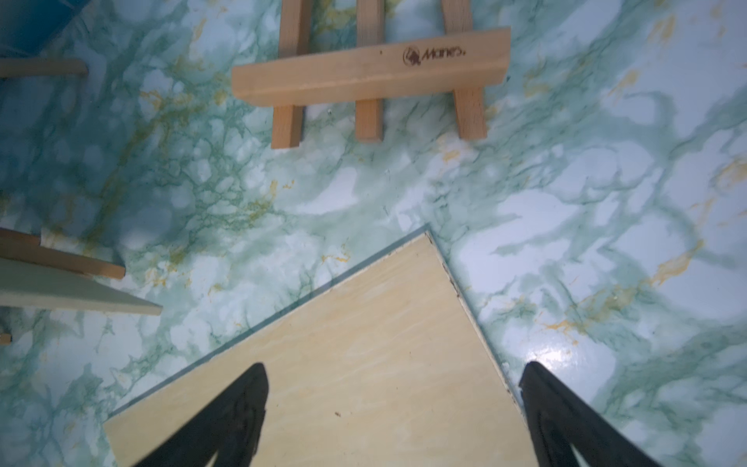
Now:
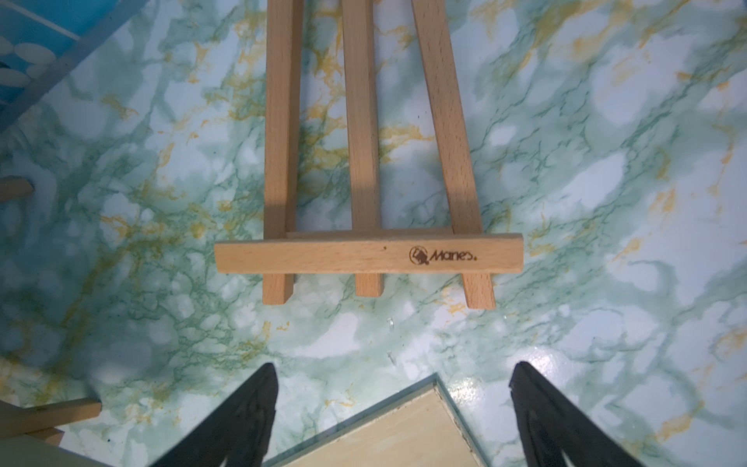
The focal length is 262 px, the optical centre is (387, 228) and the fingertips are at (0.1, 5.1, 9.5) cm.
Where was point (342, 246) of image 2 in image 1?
[343, 55]
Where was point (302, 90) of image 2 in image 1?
out of view
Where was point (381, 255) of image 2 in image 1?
[377, 59]
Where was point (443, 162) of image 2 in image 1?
out of view
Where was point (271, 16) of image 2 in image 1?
out of view
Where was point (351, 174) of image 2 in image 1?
[357, 24]
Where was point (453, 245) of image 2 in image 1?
[444, 41]
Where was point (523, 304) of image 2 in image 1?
[516, 147]
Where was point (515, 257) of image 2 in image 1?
[502, 47]
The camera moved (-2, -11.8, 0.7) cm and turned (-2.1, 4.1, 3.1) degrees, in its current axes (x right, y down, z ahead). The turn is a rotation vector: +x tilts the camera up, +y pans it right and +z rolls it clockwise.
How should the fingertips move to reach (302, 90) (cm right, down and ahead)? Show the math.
In image 1: out of view, so can't triangulate
Estimated depth: about 20.1 cm
Right of the camera: about -6.6 cm
Down from the camera: about -10.0 cm
From the fingertips = (right, down, depth) - fingertips = (-6.6, -10.0, 20.1) - (0.1, 5.1, 9.5) = (-6.7, -15.1, 10.6) cm
Between the fingers? no
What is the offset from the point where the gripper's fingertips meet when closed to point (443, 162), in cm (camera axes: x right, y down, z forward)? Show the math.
In image 1: out of view, so can't triangulate
Estimated depth: about 16.5 cm
Right of the camera: about 3.5 cm
Down from the camera: about -3.9 cm
From the fingertips = (right, down, depth) - fingertips = (3.5, -3.9, 16.5) - (0.1, 5.1, 9.5) = (3.4, -9.0, 7.0) cm
Between the fingers? no
